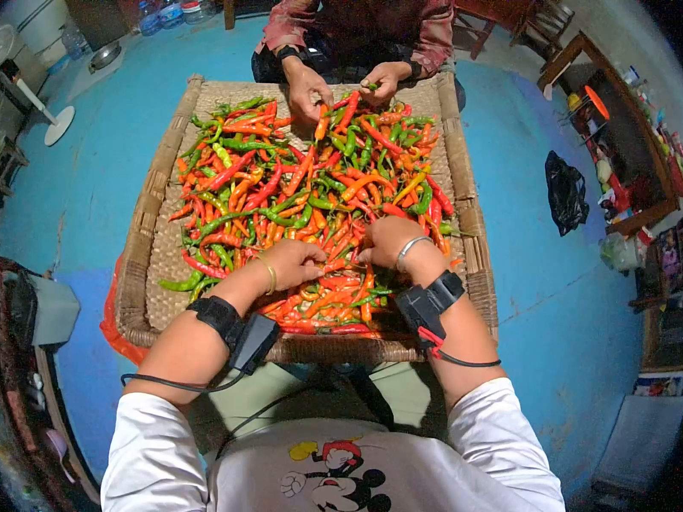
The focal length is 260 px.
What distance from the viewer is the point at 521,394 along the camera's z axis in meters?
1.097

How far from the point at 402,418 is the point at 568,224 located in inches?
56.03

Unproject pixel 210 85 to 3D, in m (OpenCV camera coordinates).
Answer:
(-0.320, -0.428, 0.495)

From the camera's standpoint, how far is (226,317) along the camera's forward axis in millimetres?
263

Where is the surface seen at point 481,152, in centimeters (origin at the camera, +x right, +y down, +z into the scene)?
(70.7, -50.8, 110.4)

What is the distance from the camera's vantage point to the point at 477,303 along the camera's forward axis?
1.215 feet

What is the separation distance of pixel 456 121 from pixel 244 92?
48.6 cm

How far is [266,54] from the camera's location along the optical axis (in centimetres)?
44.4

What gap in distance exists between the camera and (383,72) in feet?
1.394

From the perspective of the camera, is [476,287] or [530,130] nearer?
[476,287]

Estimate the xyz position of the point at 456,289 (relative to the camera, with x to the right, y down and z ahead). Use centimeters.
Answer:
(13.3, 3.9, 28.2)

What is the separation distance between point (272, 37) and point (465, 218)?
1.806 ft

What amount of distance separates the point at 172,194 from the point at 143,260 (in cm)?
14.5

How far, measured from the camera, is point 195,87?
473 millimetres

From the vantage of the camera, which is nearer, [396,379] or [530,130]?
[396,379]

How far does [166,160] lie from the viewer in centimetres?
36.9

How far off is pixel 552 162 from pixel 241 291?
1.782 m

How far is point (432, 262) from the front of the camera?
0.296 metres

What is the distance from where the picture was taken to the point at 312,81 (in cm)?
39.4

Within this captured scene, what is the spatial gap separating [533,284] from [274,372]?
1.186 metres

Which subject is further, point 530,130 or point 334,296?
point 530,130
